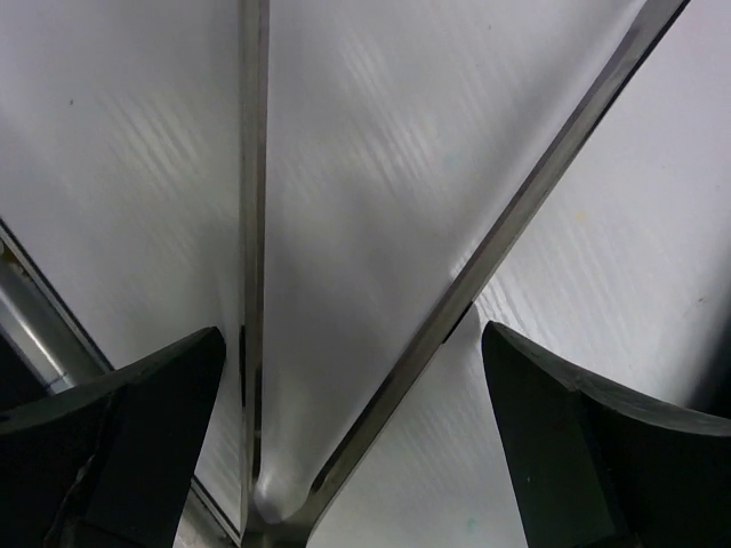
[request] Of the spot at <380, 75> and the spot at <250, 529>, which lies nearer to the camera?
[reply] the spot at <380, 75>
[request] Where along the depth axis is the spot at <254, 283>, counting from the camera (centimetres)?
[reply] 14.6 centimeters
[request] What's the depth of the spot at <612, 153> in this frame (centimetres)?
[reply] 14.5 centimeters
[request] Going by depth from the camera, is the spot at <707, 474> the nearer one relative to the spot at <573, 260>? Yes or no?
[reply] yes
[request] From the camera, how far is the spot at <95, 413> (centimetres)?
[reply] 8.1 centimeters
